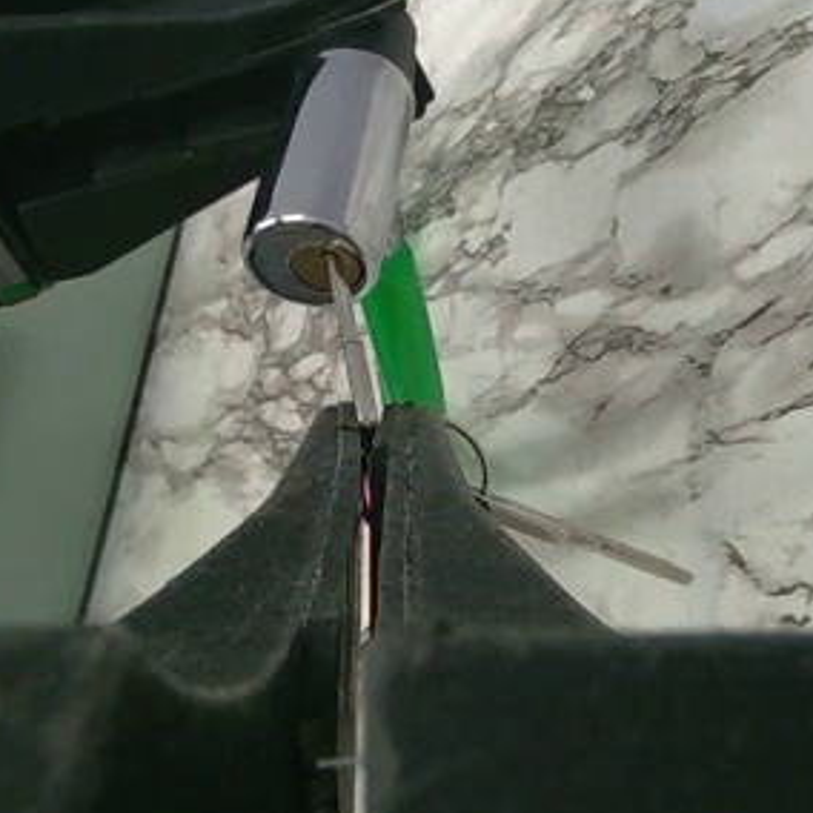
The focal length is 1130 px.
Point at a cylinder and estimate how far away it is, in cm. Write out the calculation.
Pixel: (327, 198)
Opposite edges: (282, 160), (397, 198)
Size in the image = √((397 − 282)² + (198 − 160)²) = 121 px
True size ≈ 1.8 cm
Distance from the camera = focal length × true size ÷ size in the image = 1130 × 1.8 ÷ 121 = 16.8 cm
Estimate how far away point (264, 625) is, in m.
0.080
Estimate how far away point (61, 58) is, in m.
0.189
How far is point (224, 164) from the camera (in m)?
0.210
